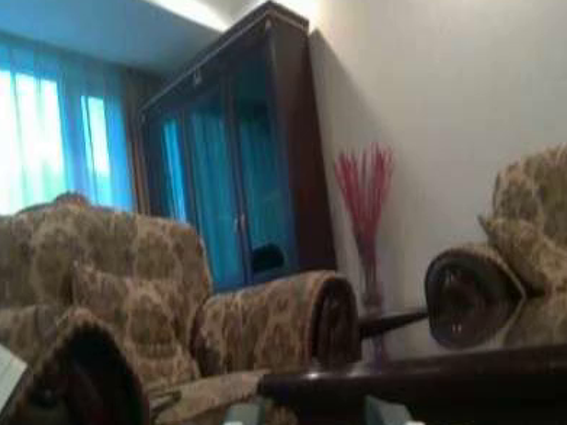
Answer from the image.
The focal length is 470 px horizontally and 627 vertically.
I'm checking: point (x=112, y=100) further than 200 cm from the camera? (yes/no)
Yes.
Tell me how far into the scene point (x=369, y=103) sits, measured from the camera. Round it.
306 cm.
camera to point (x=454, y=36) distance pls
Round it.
270 cm.
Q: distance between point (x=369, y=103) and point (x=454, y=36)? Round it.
59 cm.
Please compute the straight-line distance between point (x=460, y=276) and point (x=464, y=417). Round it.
121 cm.
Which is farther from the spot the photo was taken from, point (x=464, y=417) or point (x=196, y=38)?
Point (x=196, y=38).
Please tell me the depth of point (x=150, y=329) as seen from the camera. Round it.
159 cm.
